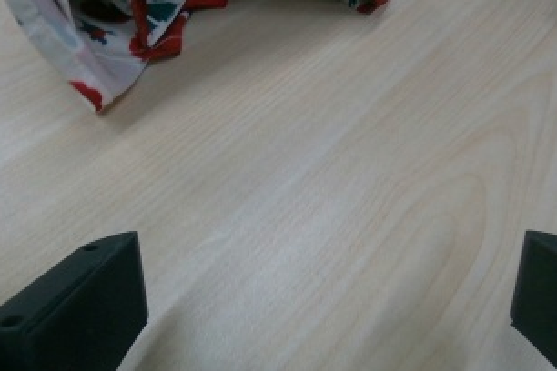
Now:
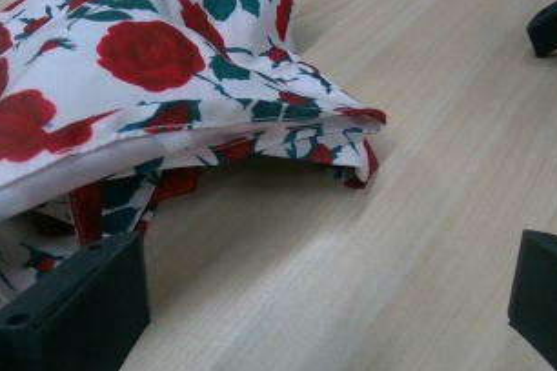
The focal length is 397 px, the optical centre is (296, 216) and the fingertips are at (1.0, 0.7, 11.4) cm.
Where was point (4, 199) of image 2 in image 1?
out of view
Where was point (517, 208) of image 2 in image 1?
[508, 35]
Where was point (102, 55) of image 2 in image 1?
out of view
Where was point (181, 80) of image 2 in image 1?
out of view
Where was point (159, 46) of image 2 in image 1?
out of view
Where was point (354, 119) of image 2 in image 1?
out of view
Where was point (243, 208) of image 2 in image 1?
[267, 20]
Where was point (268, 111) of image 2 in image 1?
out of view
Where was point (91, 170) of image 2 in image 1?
out of view
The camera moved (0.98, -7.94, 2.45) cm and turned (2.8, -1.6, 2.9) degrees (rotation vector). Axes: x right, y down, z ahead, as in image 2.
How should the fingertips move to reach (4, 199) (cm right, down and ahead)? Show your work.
In image 1: out of view, so can't triangulate
Depth by eye ≈ 9.4 cm
Right of the camera = (x - centre x) * depth / focal length = (4 - 296) * 9.4 / 397 = -6.9 cm
Down from the camera = (y - centre y) * depth / focal length = (199 - 216) * 9.4 / 397 = -0.4 cm
From the fingertips = (right, down, depth) - fingertips = (-6.9, -0.4, 9.4) - (1.0, 0.7, 11.4) = (-7.9, -1.1, -2.0) cm
Between the fingers? no
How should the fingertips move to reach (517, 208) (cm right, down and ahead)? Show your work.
In image 1: (508, 35)
Lens distortion: small
Without the rotation = (508, 35) rotated by (-2.8, 1.6, -2.9) degrees = (509, 45)
Shift in y = 45 - 208 = -163 px
Pixels from centre = 45 - 216 = -171 px
Depth = (focal length * move down - pixels from centre * move ahead) / shift = (397 * (-7.94) - (-171) * 2.45) / (-163) = (-3152.18 - (-418.95)) / (-163) = -2733.23 / (-163) = 16.8 cm
Right of the camera = (x - centre x) * depth / focal length = (517 - 296) * 16.8 / 397 = 9.4 cm
Down from the camera = (y - centre y) * depth / focal length = (208 - 216) * 16.8 / 397 = -0.3 cm
From the fingertips = (right, down, depth) - fingertips = (9.4, -0.3, 16.8) - (1.0, 0.7, 11.4) = (8.4, -1.0, 5.4) cm
Between the fingers? no
